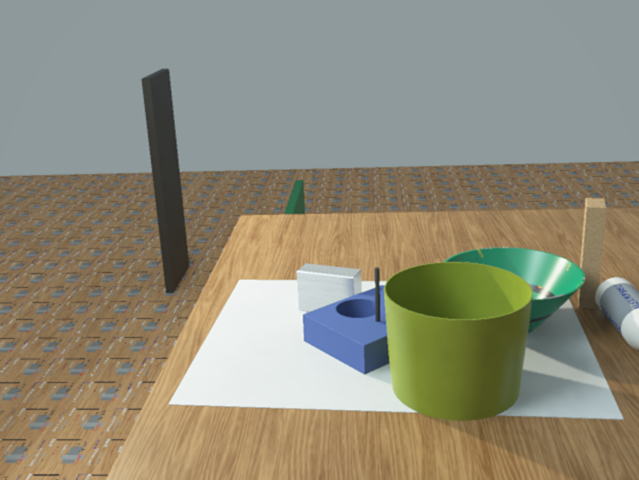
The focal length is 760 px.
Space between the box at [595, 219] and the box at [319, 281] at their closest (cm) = 24.2
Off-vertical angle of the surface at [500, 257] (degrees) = 34
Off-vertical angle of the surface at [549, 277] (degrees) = 36
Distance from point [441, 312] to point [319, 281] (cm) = 16.2
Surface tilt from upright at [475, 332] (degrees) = 3
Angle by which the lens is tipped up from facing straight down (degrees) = 71
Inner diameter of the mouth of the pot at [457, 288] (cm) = 12.7
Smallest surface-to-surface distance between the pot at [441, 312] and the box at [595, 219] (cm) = 16.4
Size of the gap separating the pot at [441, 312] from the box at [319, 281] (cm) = 11.3
